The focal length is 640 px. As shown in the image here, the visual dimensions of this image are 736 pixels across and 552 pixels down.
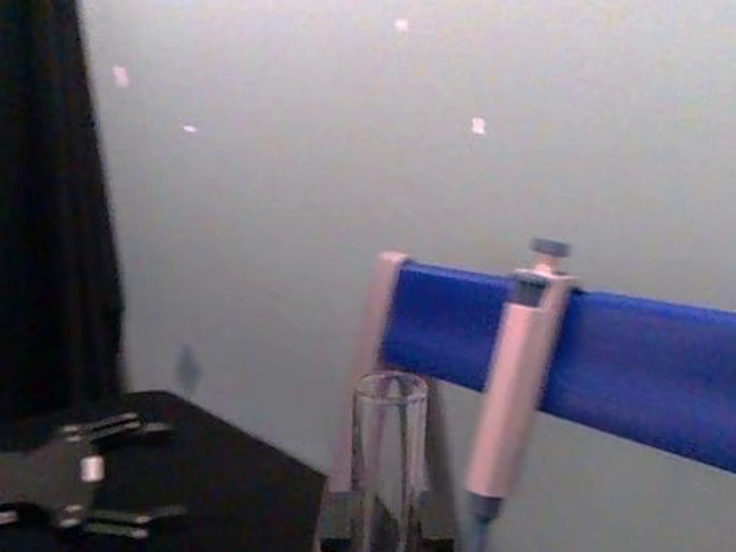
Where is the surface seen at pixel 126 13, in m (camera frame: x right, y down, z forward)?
(-0.327, -0.354, 0.867)

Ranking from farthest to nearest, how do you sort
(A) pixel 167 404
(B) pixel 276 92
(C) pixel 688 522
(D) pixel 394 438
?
(A) pixel 167 404, (B) pixel 276 92, (C) pixel 688 522, (D) pixel 394 438

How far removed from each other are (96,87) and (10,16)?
143 mm

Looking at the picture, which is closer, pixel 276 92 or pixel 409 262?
pixel 409 262

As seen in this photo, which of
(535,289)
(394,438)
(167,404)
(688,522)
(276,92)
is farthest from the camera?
(167,404)

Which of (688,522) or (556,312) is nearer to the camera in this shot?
(556,312)

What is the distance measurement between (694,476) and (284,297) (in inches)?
17.42

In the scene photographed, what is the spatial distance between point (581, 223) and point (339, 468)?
0.789 feet

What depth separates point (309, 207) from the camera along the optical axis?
65.9cm

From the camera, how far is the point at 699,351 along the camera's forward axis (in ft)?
0.95

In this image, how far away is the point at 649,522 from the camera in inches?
17.21

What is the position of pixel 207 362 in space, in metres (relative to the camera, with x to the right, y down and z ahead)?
(-0.218, 0.118, 0.853)

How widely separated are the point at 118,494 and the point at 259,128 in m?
0.42

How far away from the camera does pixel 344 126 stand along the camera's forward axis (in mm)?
606

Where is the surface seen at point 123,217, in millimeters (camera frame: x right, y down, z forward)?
(-373, -89, 964)

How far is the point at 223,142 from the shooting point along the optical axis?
0.75 meters

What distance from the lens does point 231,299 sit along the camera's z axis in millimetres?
788

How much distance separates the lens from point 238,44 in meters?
0.70

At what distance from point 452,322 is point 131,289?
729 millimetres

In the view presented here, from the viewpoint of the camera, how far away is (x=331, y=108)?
61.5cm

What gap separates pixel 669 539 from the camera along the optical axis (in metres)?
0.43

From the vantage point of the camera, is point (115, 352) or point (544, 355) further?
point (115, 352)

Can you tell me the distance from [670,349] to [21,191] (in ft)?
3.09
